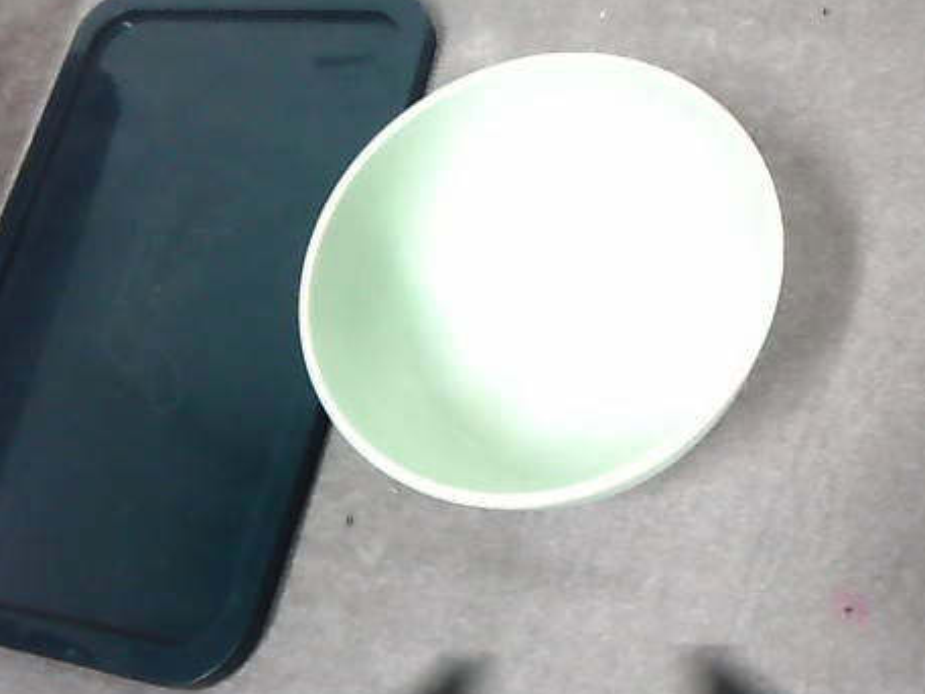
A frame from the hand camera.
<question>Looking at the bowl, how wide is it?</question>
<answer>around 5.4 inches</answer>
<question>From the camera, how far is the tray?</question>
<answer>around 13.3 inches</answer>
